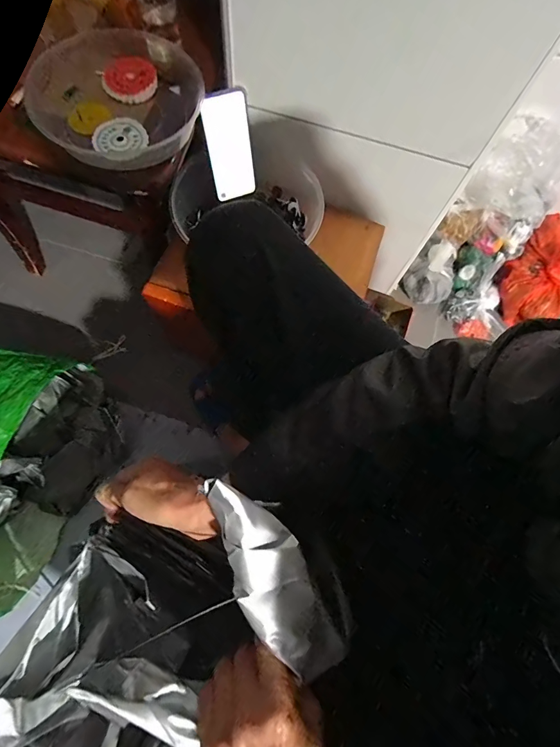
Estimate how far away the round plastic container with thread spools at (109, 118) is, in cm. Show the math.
Edges: (23, 97), (204, 97)
Physical span parallel to the image plane ≈ 25.7 cm
Apparent span = 204 - 23 = 181 px
Focal length ≈ 380 px
Distance = focal length × physical span / apparent span = 380 × 25.7 / 181 = 54.0 cm
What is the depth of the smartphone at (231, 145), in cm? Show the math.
Edges: (220, 91), (241, 197)
Physical span parallel to the image plane ≈ 17.5 cm
Apparent span = √((241 - 220)² + (197 - 91)²) = 108 px
Distance = focal length × physical span / apparent span = 380 × 17.5 / 108 = 61.6 cm
